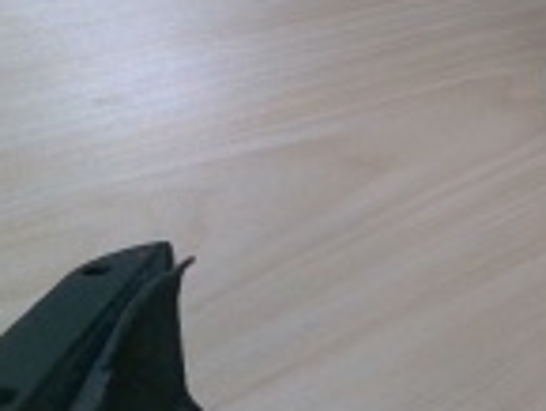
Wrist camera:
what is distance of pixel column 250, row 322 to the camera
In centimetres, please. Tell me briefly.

About 19.9 centimeters.

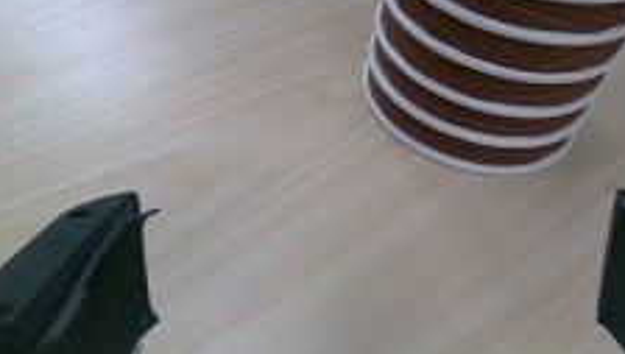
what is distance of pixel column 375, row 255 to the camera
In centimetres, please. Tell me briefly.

About 19.4 centimeters.

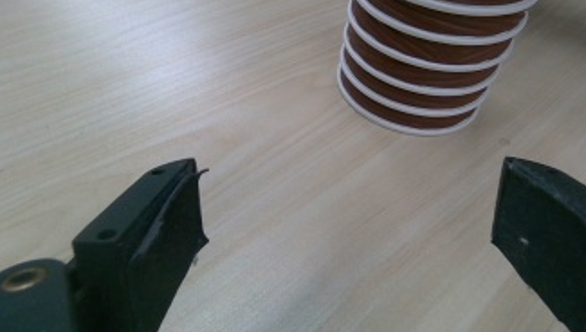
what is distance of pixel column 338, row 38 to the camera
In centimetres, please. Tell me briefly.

About 27.0 centimeters.

